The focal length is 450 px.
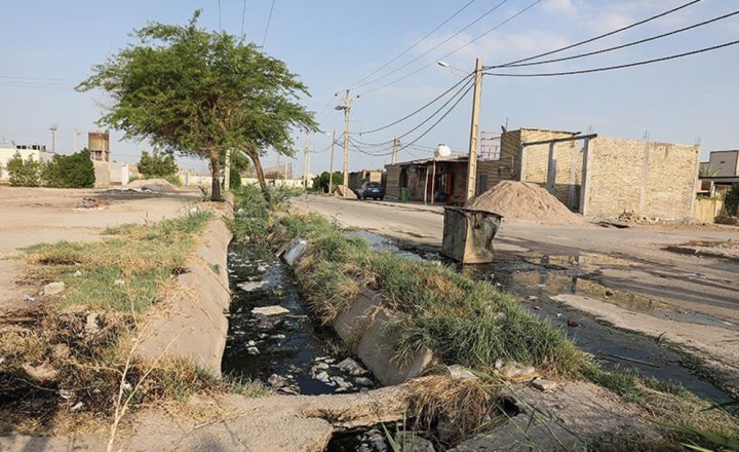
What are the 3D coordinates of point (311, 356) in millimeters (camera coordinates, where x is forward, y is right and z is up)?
(5145, -668, -1508)

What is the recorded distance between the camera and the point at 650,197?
2798 cm

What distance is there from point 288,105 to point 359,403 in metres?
19.0

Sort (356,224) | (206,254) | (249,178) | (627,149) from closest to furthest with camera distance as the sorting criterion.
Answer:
(206,254), (356,224), (627,149), (249,178)

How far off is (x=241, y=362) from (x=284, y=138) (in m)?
17.3

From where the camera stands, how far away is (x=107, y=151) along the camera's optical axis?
2363 inches

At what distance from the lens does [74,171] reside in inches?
1433

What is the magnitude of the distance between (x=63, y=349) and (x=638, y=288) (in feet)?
28.3

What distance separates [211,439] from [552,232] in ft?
57.2

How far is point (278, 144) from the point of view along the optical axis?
21.2m

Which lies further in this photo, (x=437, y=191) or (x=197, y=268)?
(x=437, y=191)

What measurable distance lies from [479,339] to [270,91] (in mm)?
18447

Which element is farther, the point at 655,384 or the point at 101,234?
the point at 101,234

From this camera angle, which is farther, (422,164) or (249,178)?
(249,178)

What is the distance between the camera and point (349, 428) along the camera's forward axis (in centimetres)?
329

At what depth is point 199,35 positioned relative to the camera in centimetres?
1780

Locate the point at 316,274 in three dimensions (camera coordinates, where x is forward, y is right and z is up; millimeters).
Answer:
(7109, -842, -776)

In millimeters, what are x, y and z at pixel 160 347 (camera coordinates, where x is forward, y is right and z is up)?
(3703, -1733, -1009)

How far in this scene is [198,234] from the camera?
9.48 m

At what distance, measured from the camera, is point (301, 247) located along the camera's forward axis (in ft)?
32.6

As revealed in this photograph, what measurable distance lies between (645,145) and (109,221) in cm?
2886

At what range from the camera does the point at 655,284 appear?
8516 mm

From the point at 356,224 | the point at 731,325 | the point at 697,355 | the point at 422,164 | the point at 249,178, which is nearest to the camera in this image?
the point at 697,355
